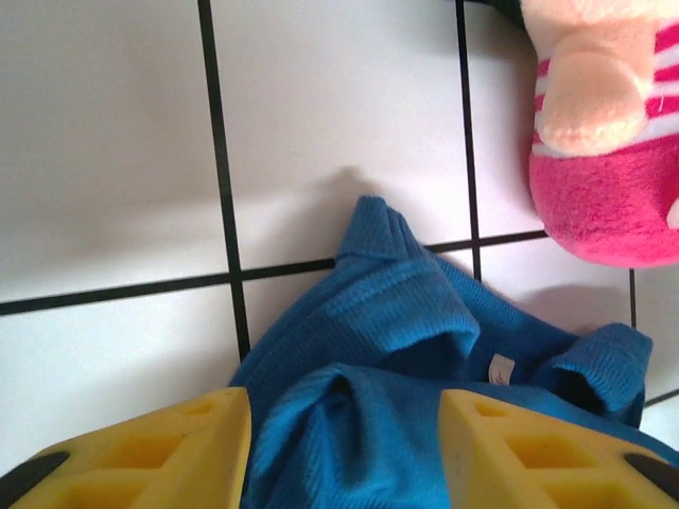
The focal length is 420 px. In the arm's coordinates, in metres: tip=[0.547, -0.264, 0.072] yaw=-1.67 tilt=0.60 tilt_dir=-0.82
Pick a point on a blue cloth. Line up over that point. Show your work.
Blue cloth: at (345, 379)
Where the gripper would land: (312, 383)
Offset right in the picture ≈ 0.009 m
Offset up in the picture ≈ 0.000 m
Picture right, in the arm's axes = (cos(yaw), sin(yaw)) = (cos(-1.67), sin(-1.67)) = (-0.099, -0.995)
Picture up, in the arm's axes = (-sin(yaw), cos(yaw)) = (0.995, -0.099)
Move = offset right × picture right + offset up × picture up = 0.009 × (-0.099, -0.995) + 0.000 × (0.995, -0.099) = (-0.001, -0.009) m
New position = tip + move = (0.547, -0.264) + (-0.001, -0.009) = (0.546, -0.273) m
Length of the move = √((-0.001)² + (-0.009)²) = 0.009 m
Lined up to begin with (within 0.02 m)? 0.009 < 0.02, so yes
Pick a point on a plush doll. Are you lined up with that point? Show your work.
Plush doll: at (605, 158)
Where the gripper would land: (312, 383)
Offset right in the picture ≈ 0.097 m
Offset up in the picture ≈ 0.065 m
Picture right, in the arm's axes = (cos(yaw), sin(yaw)) = (cos(-1.67), sin(-1.67)) = (-0.099, -0.995)
Picture up, in the arm's axes = (-sin(yaw), cos(yaw)) = (0.995, -0.099)
Move = offset right × picture right + offset up × picture up = 0.097 × (-0.099, -0.995) + 0.065 × (0.995, -0.099) = (0.055, -0.103) m
New position = tip + move = (0.547, -0.264) + (0.055, -0.103) = (0.602, -0.367) m
Length of the move = √(0.055² + (-0.103)²) = 0.117 m
Lined up (within 0.02 m)? 0.117 ≥ 0.02, so no
